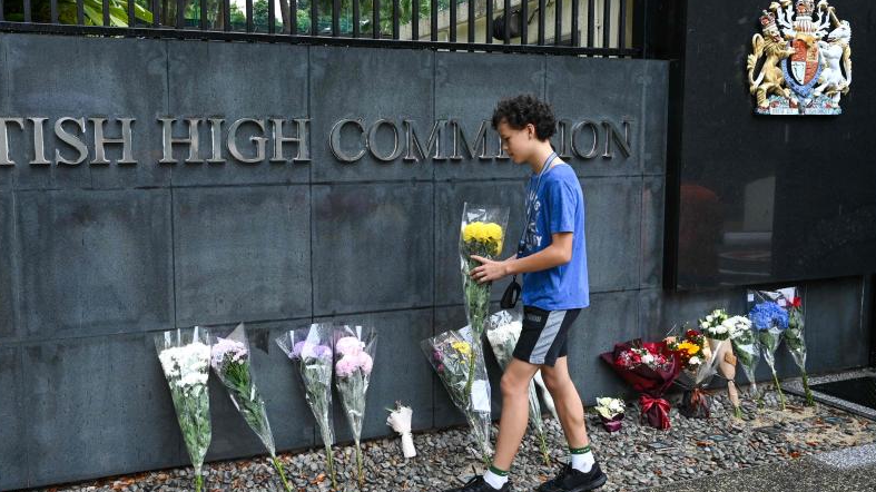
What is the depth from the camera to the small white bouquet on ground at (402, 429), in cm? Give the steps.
Edge pixels: (398, 401), (404, 458)
Physical span parallel to the image plane ≈ 31.0 cm
Span in the image = √((404 - 398)² + (458 - 401)²) = 57 px
Focal length ≈ 750 px
Depth = focal length × physical span / span in the image = 750 × 31.0 / 57 = 407.9 cm
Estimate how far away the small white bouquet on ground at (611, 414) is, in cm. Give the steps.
Edge pixels: (610, 397), (610, 432)
Physical span parallel to the image plane ≈ 20.8 cm
Span in the image = 432 - 397 = 35 px
Depth = focal length × physical span / span in the image = 750 × 20.8 / 35 = 445.7 cm
